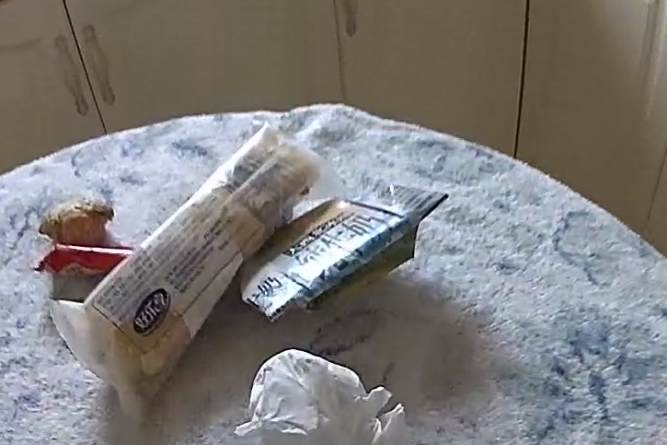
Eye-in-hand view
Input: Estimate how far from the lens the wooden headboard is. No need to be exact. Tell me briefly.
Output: This image doesn't seem to have a wooden headboard in it.
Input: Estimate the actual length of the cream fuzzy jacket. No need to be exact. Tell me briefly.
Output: This image doesn't seem to have a cream fuzzy jacket in it.
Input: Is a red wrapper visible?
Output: yes
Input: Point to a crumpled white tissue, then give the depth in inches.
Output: (324,410), 6 inches
